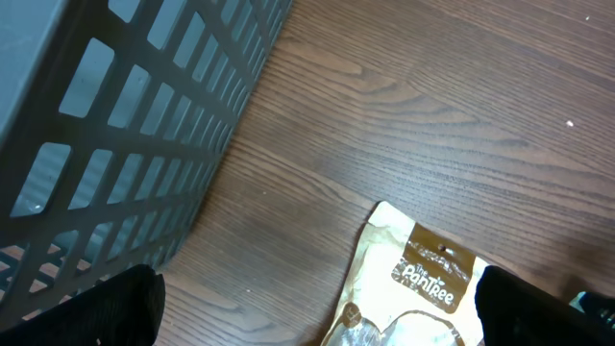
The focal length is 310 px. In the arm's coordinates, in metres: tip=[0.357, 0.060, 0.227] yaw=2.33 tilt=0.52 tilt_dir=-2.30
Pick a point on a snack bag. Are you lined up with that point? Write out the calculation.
Snack bag: pixel (406, 299)
Going straight down, the gripper lands at: (318, 219)
Gap right in the picture ≈ 0.087 m
Gap up in the picture ≈ -0.074 m
Picture right, in the arm's axes = (cos(yaw), sin(yaw)) = (cos(2.33), sin(2.33)) = (-0.688, 0.725)
Picture up, in the arm's axes = (-sin(yaw), cos(yaw)) = (-0.725, -0.688)
Move = gap right × picture right + gap up × picture up = 0.087 × (-0.688, 0.725) + (-0.074) × (-0.725, -0.688) = (-0.006, 0.114) m
Target = tip + move = (0.357, 0.060) + (-0.006, 0.114) = (0.351, 0.174) m
Length of the move = √((-0.006)² + 0.114²) = 0.114 m
Lined up (within 0.02 m)? 0.114 ≥ 0.02, so no
